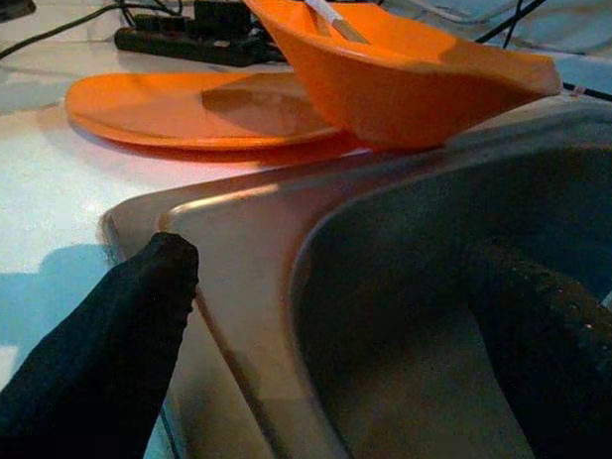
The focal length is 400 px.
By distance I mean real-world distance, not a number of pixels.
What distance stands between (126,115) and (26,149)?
0.07m

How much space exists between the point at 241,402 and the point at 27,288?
0.338ft

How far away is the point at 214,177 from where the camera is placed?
228 millimetres

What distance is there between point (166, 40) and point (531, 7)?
1.474 ft

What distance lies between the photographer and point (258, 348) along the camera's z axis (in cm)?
12.1

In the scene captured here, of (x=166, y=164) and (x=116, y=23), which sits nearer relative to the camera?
(x=166, y=164)

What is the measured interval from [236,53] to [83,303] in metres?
0.51

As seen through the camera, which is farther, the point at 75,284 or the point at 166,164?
the point at 166,164

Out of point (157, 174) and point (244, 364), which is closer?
point (244, 364)

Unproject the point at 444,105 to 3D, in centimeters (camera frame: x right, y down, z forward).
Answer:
(7.1, -6.3, 20.2)

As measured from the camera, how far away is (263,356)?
4.65 inches

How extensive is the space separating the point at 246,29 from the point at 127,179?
1.240ft

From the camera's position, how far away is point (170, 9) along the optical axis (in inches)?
26.29

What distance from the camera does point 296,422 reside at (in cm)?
10.1

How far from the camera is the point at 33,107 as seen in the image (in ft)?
1.12

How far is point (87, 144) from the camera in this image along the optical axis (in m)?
0.27

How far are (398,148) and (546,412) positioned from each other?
21.0cm

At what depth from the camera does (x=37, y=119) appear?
316 mm

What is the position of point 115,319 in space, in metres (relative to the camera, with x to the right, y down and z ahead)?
(-0.031, 0.015, 0.065)

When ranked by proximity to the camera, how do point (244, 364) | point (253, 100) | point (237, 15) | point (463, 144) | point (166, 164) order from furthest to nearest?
1. point (237, 15)
2. point (253, 100)
3. point (463, 144)
4. point (166, 164)
5. point (244, 364)

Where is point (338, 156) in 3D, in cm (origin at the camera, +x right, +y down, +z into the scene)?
(2.0, -4.7, 25.3)

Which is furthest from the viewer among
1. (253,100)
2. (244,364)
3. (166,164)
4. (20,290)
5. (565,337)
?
(253,100)

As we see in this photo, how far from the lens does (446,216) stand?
271mm
